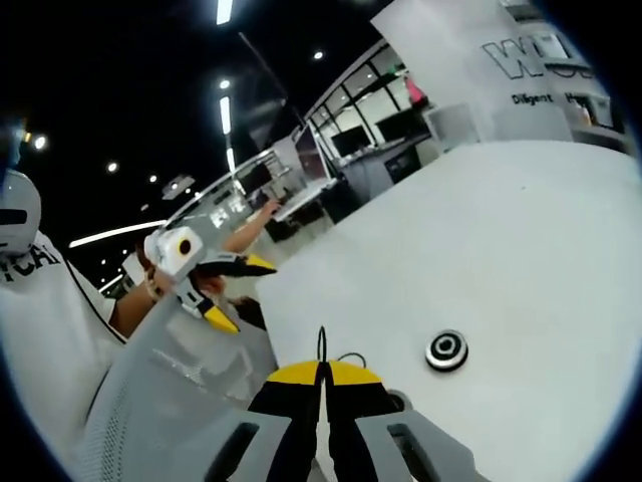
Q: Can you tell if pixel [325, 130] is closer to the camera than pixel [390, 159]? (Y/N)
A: N
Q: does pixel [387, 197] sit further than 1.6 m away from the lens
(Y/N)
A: N
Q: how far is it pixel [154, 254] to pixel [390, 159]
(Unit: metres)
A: 2.19 m
